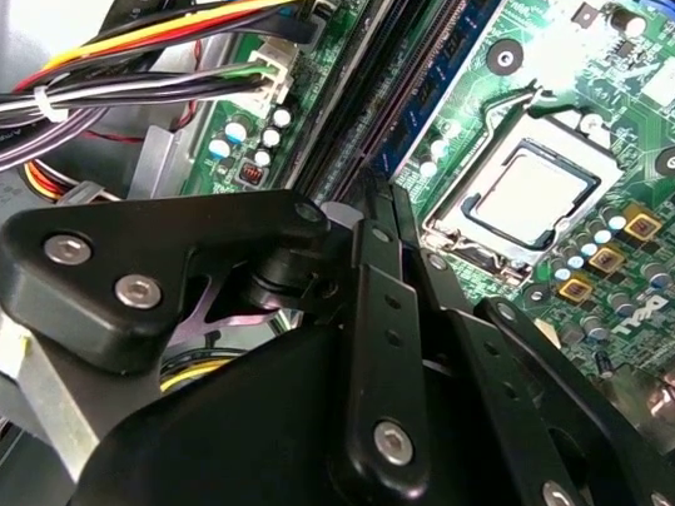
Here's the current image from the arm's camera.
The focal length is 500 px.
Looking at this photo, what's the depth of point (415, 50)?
6.3 in
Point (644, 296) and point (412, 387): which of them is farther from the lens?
point (644, 296)
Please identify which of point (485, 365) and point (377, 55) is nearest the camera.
point (485, 365)
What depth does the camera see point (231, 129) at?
7.0 in
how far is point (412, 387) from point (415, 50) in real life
4.7 in
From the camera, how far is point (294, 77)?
6.5 in
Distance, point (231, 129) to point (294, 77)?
1.2 in
